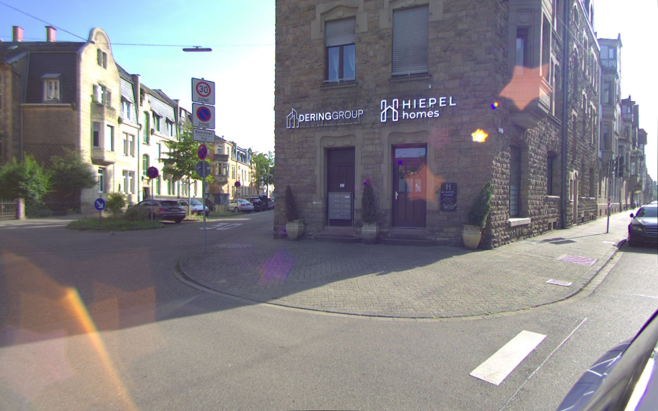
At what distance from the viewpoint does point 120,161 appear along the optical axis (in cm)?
3268

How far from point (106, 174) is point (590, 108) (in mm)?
37478

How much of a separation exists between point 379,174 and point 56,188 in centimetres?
2871

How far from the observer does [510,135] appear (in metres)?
10.7

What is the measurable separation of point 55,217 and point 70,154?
5206 millimetres

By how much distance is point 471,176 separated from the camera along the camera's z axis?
991cm

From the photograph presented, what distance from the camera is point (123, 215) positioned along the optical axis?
17.9 m

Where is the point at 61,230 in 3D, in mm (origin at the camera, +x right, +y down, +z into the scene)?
(-11869, 1255, 15361)

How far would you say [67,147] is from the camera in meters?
27.4

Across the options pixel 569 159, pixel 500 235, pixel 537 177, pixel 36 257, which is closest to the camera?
pixel 36 257

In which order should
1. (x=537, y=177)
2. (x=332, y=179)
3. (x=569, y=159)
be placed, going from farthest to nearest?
(x=569, y=159) → (x=537, y=177) → (x=332, y=179)

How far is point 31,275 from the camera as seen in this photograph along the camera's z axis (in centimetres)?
662

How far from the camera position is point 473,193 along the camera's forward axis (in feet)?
32.4

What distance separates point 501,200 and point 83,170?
94.6 ft

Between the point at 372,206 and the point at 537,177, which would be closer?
the point at 372,206

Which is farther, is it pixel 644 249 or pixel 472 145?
pixel 644 249

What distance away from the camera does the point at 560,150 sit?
16.0m

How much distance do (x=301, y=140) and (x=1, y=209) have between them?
69.1 ft

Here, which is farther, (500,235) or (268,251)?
(500,235)

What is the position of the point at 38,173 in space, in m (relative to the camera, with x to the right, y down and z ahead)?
(-19.13, -1.79, 22.73)

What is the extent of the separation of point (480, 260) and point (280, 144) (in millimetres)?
7292

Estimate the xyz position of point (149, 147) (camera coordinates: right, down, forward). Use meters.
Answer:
(-19.53, -5.86, 37.92)

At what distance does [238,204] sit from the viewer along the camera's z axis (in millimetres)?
34970
